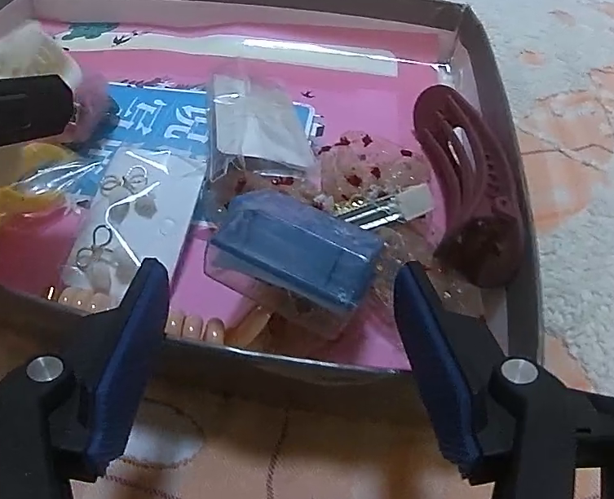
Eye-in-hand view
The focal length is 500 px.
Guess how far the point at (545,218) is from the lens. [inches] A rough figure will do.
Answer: 8
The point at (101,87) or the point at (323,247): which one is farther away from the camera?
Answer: point at (101,87)
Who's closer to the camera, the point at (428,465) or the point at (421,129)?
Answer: point at (428,465)
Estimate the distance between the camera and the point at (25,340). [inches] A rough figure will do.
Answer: 6
